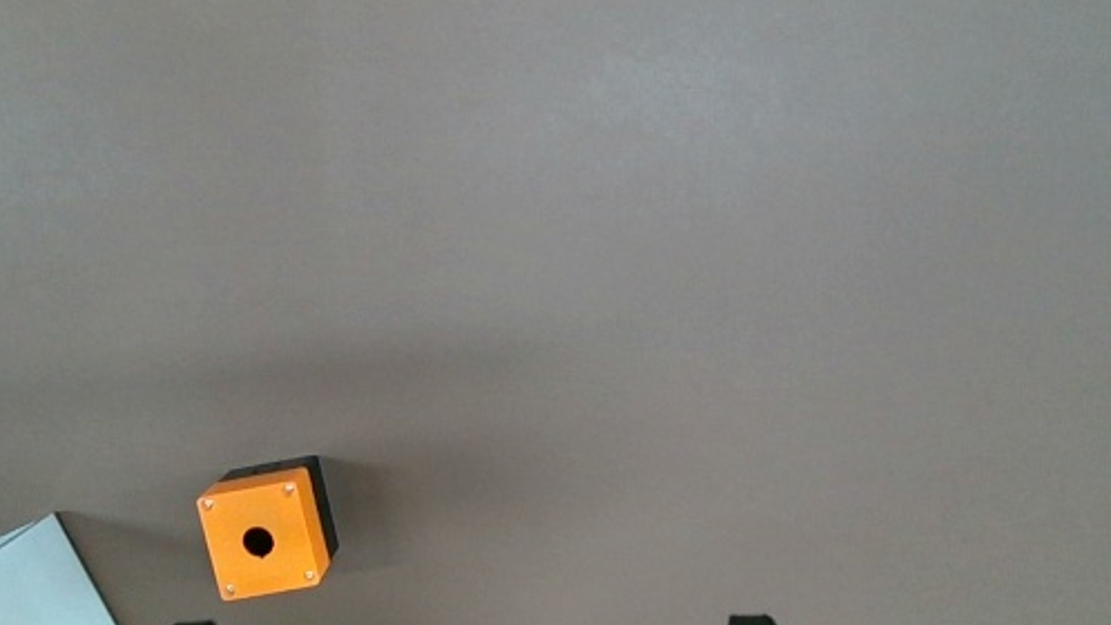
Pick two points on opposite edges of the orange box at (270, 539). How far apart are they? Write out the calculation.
Real size: about 8.7 cm
Opposite edges: (256, 467), (281, 590)
Size in the image = sqrt((281 - 256)^2 + (590 - 467)^2) = 126 px
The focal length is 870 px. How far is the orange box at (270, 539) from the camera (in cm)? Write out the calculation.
Depth = focal length * real size / size in the image = 870 * 8.7 / 126 = 60.1 cm
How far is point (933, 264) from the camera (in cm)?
62.5
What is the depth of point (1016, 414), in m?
0.64
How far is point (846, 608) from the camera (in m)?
0.66
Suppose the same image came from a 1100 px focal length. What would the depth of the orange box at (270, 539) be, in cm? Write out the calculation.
Depth = focal length * real size / size in the image = 1100 * 8.7 / 126 = 76.0 cm
